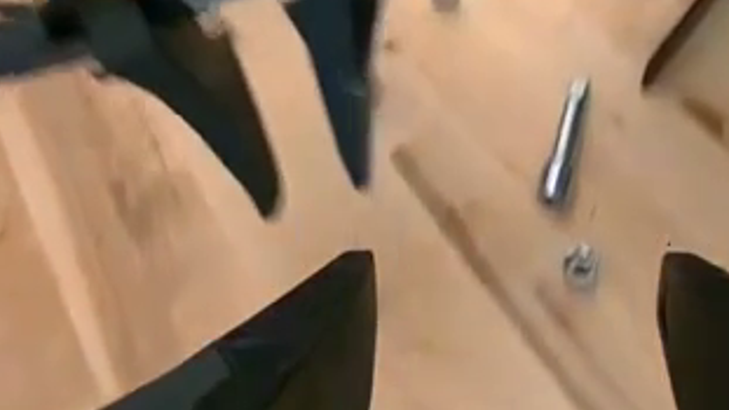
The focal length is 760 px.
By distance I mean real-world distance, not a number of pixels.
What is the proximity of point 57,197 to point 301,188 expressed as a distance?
144mm

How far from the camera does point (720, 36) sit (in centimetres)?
36.5

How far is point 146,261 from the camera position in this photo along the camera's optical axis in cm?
40.7

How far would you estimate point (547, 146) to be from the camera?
0.368 meters

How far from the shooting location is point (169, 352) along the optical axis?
0.382 metres

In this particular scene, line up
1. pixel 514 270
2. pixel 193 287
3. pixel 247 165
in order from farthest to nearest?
1. pixel 193 287
2. pixel 514 270
3. pixel 247 165

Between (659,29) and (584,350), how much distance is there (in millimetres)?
173

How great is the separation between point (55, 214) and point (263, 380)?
1.317ft

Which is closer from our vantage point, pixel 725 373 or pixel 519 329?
pixel 725 373

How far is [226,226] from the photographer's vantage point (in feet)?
1.319

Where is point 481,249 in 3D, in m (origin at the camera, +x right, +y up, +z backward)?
(0.056, -0.021, -0.357)

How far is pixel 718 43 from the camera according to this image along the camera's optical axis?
0.364 meters

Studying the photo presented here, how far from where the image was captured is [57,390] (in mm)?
391

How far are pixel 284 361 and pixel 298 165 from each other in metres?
0.336

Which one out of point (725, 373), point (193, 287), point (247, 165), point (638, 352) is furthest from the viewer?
point (193, 287)

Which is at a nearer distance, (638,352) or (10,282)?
(638,352)

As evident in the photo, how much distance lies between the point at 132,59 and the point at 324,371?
0.198 m

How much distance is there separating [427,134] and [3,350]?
0.241 meters

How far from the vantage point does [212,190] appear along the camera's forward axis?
0.413 m

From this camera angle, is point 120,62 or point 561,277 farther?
point 561,277

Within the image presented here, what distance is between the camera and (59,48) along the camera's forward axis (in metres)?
0.259

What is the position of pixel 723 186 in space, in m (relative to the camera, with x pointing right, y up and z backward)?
(0.166, 0.008, -0.335)

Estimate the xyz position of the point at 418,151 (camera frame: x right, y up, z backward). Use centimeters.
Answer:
(2.9, 2.8, -38.8)
